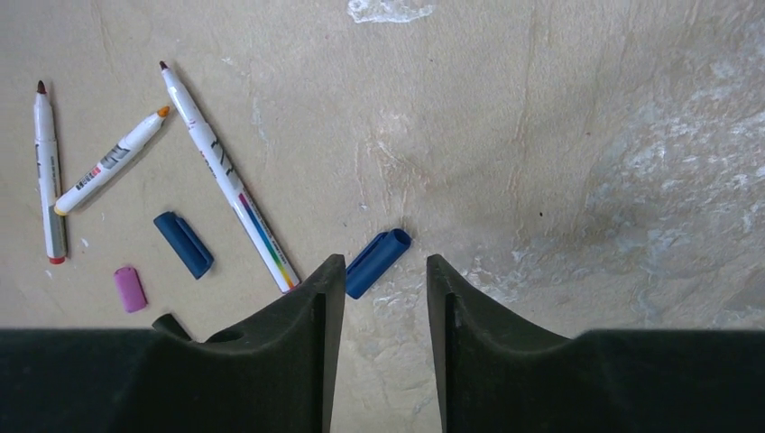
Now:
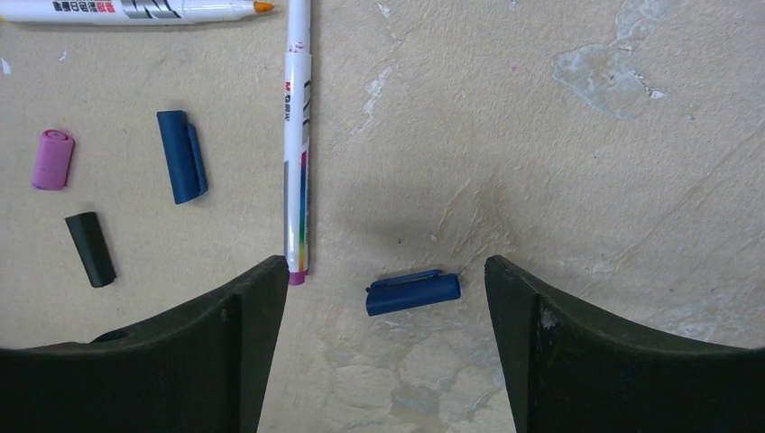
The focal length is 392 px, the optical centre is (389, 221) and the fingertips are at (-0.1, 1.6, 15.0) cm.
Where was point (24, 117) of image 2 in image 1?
[108, 269]
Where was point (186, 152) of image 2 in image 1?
[183, 238]
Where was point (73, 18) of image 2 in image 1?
[88, 189]
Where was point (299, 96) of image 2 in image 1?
[212, 155]
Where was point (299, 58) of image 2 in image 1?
[196, 130]
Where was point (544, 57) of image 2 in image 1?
[339, 12]
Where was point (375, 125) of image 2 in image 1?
[273, 145]
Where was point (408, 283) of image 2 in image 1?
[367, 255]
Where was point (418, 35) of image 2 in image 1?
[256, 62]
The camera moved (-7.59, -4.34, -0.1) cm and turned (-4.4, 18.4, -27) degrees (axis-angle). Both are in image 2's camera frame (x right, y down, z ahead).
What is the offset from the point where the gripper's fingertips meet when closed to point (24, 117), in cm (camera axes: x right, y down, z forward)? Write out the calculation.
Same point in image 1: (108, 269)
Lens distortion: small
Corrected for the turn = (108, 269) rotated by (4.4, -18.4, 27) degrees = (-128, 30)
Shift in x = -128 − 24 = -152 px
Pixels from centre = -128 − 389 = -517 px
Depth = (focal length × move right − pixels from centre × move ahead) / shift = (392 × (-7.59) − (-517) × (-0.1)) / (-152) = (-2975.28 − 51.7) / (-152) = -3026.98 / (-152) = 19.9 cm
Right of the camera ≈ -18.9 cm
Down from the camera ≈ -5.4 cm
Offset = (right, down, depth) − fingertips = (-18.9, -5.4, 19.9) − (-0.1, 1.6, 15.0) = (-18.8, -7.0, 4.9) cm
Between the fingers? no
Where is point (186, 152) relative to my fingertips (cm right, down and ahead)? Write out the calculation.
Same point in image 1: (183, 238)
Lens distortion: small
Corrected for the turn = (183, 238) rotated by (4.4, -18.4, 27) degrees = (12, 52)
Shift in x = 12 − 186 = -174 px
Pixels from centre = 12 − 389 = -377 px
Depth = (focal length × move right − pixels from centre × move ahead) / shift = (392 × (-7.59) − (-377) × (-0.1)) / (-174) = (-2975.28 − 37.7) / (-174) = -3012.98 / (-174) = 17.3 cm
Right of the camera = (x − centre x) × depth / focal length = (186 − 389) × 17.3 / 392 = -9.0 cm
Down from the camera = (y − centre y) × depth / focal length = (152 − 221) × 17.3 / 392 = -3.0 cm
Offset = (right, down, depth) − fingertips = (-9.0, -3.0, 17.3) − (-0.1, 1.6, 15.0) = (-8.9, -4.6, 2.3) cm
Between the fingers? no
